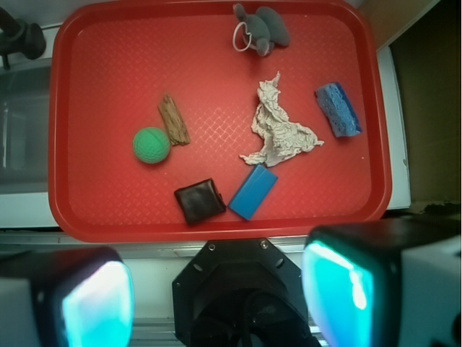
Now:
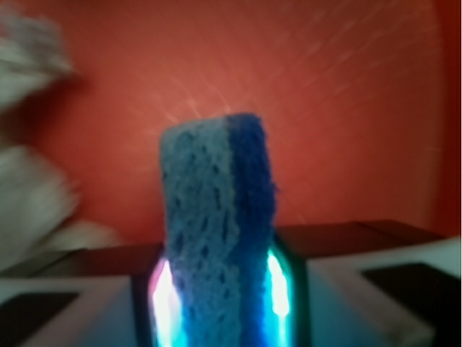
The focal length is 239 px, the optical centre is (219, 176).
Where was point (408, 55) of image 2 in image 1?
[350, 54]
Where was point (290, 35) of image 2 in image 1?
[309, 60]
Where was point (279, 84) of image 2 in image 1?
[309, 76]
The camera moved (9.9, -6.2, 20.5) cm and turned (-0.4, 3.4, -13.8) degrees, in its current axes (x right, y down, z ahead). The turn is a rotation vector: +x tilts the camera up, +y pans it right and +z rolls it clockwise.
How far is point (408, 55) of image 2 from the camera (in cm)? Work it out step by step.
In image 1: (350, 54)
Lens distortion: too large to triangulate
Depth ≈ 10.1 cm
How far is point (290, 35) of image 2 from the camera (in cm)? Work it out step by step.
In image 1: (309, 60)
Lens distortion: too large to triangulate
Depth ≈ 9.5 cm
